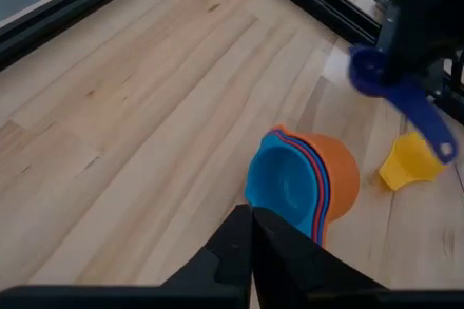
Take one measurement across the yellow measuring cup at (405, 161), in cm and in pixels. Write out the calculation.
Physical size ≈ 5.3 cm
Opposite edges: (393, 146), (421, 181)
Size in pixels = √((421 − 393)² + (181 − 146)²) = 45 px
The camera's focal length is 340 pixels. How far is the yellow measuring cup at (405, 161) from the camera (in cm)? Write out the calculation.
Depth = focal length × physical size / size in pixels = 340 × 5.3 / 45 = 40.0 cm
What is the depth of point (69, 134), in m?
0.28
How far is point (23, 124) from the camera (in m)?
0.27
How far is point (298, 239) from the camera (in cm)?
7.8
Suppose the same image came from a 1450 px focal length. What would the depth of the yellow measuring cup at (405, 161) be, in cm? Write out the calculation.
Depth = focal length × physical size / size in pixels = 1450 × 5.3 / 45 = 170.8 cm
